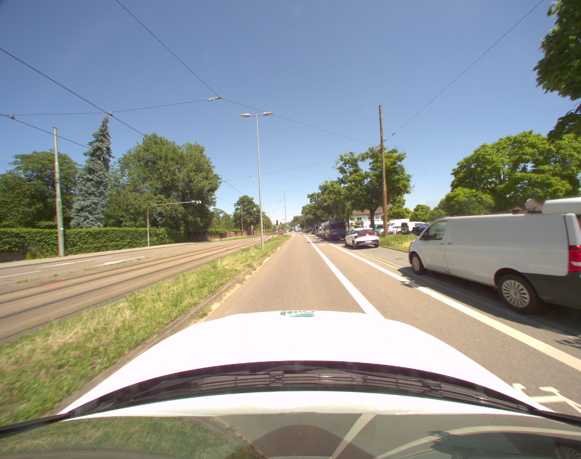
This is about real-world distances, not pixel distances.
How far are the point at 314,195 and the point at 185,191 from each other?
3512 centimetres

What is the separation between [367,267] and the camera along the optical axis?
8.46m

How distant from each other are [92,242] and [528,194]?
49.4 metres

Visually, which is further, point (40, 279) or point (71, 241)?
point (71, 241)

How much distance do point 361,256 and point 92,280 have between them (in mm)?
12101

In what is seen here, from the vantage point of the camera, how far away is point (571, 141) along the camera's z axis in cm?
529

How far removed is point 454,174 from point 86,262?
50448 millimetres

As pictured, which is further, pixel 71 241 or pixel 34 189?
pixel 34 189

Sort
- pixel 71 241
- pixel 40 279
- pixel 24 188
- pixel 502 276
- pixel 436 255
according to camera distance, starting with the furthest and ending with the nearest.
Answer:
pixel 24 188 > pixel 71 241 > pixel 40 279 > pixel 436 255 > pixel 502 276

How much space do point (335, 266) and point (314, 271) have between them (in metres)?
1.44

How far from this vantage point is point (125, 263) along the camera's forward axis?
1333 cm

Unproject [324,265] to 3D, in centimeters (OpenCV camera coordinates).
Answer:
(131, 159, 948)

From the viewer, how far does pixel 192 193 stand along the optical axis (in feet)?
113

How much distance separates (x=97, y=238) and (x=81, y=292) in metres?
20.3

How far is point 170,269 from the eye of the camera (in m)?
10.3

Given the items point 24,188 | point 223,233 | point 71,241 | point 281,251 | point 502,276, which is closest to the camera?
point 502,276

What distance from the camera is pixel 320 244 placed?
858 inches

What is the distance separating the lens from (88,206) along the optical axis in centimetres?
2268

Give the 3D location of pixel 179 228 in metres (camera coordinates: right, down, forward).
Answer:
(-19.51, 0.09, 36.73)

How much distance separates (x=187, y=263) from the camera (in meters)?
12.4

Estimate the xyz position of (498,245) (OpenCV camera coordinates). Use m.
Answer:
(3.80, 0.31, 4.06)

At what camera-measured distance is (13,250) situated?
1538 cm

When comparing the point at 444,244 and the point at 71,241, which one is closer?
the point at 444,244
